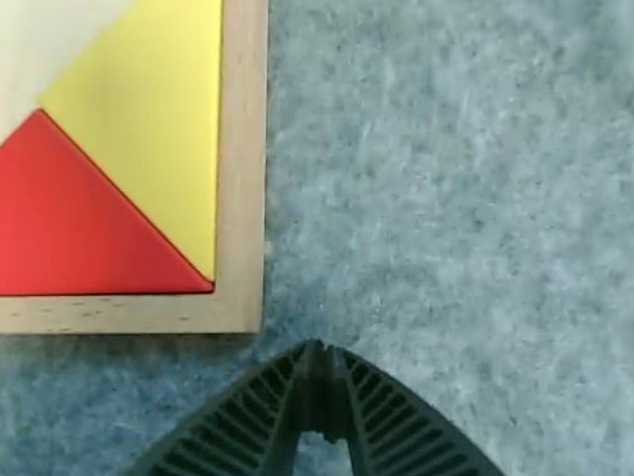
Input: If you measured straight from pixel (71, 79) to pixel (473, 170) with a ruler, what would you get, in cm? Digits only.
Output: 10.6
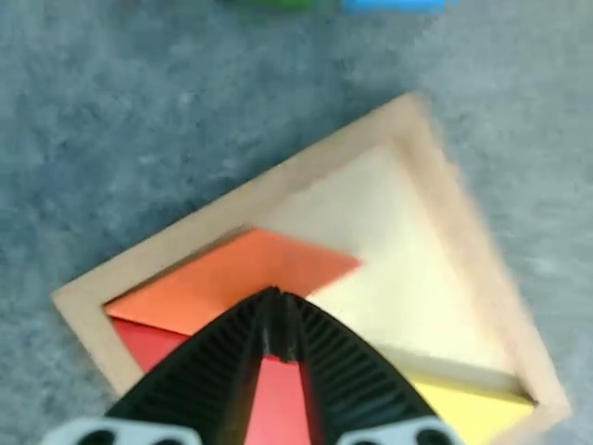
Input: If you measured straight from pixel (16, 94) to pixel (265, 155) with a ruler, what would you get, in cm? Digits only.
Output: 7.1
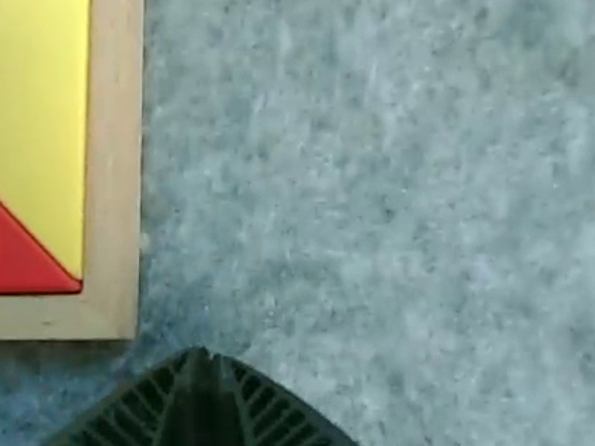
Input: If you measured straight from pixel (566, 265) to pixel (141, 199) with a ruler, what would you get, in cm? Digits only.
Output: 9.1
